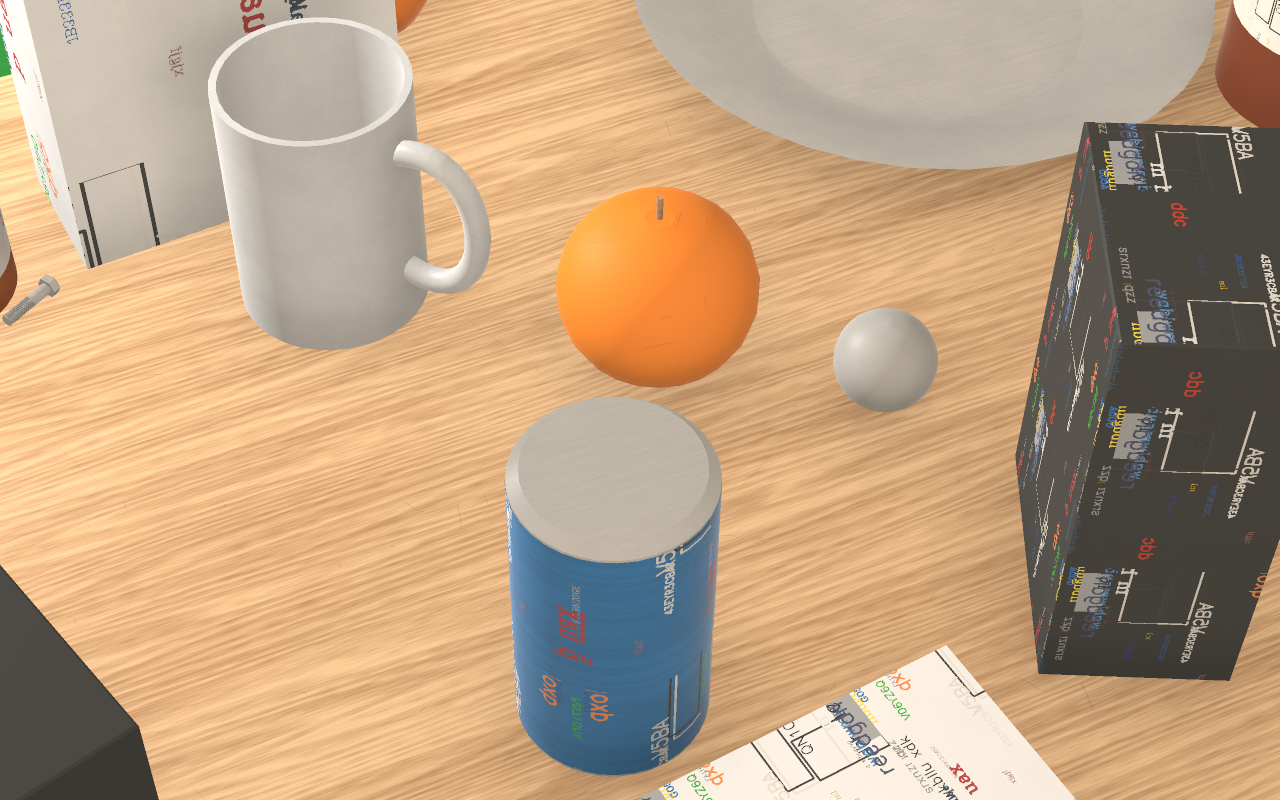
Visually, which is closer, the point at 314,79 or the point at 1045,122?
the point at 314,79

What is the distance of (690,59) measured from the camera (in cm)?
96.4

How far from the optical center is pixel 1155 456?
0.679 m

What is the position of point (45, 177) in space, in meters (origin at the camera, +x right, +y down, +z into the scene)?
(-0.246, -0.092, 0.910)

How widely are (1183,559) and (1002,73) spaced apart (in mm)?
334

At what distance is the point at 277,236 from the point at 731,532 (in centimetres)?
20.3

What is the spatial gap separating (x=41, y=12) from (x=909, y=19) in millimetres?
401

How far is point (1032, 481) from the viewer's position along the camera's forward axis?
791 mm

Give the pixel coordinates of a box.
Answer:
(1156,405)

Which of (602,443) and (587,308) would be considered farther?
(587,308)

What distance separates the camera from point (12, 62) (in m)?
0.877

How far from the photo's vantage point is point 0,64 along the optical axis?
4.144 ft

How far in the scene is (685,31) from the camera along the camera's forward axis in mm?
982

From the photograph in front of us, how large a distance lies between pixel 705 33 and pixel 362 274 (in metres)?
0.230

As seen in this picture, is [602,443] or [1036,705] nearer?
[602,443]

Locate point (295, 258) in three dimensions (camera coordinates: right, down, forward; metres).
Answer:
(-0.130, -0.054, 0.832)

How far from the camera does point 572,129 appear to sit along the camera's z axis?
0.960 m

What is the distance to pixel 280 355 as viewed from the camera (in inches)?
34.06

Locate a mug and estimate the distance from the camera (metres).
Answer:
(337, 195), 0.810 metres
